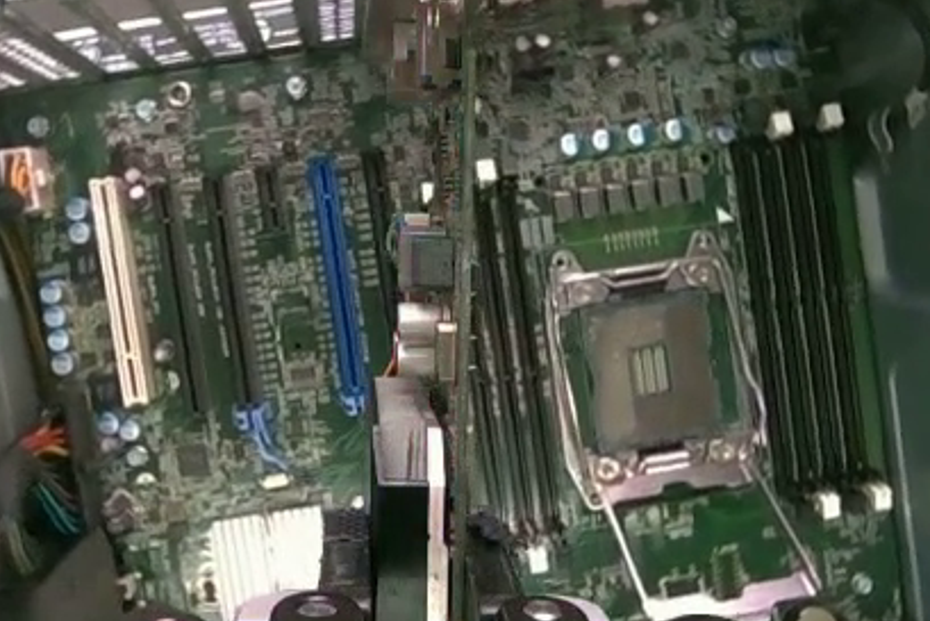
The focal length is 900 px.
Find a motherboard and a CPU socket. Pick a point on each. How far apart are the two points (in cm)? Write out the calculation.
Motherboard: at (678, 460), depth: about 34.9 cm
CPU socket: at (649, 346), depth: about 35.1 cm
Offset in the image plane: about 4.6 cm
Depth offset = 35.1 - 34.9 = 0.2 cm
Total distance = sqrt(offset in the image plane^2 + depth offset^2) = sqrt(4.6^2 + 0.2^2) = 4.6 cm
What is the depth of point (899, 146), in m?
0.324
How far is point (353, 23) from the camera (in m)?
0.316
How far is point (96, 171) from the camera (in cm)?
34.6
